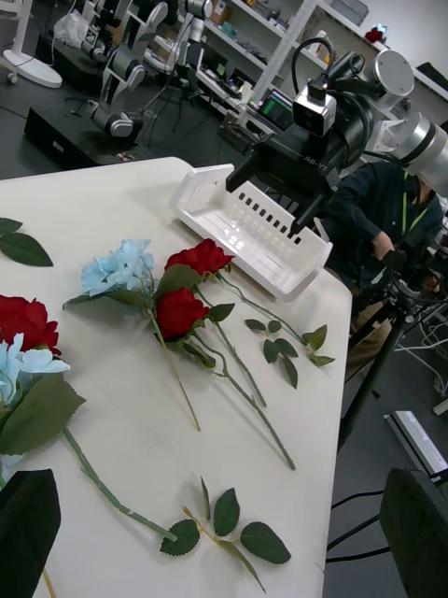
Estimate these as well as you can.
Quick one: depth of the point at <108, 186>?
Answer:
Approximately 81.2 cm.
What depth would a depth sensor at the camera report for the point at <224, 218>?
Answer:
It's roughly 100.3 cm from the lens.
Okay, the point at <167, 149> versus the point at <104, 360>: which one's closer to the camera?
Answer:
That would be the point at <104, 360>.
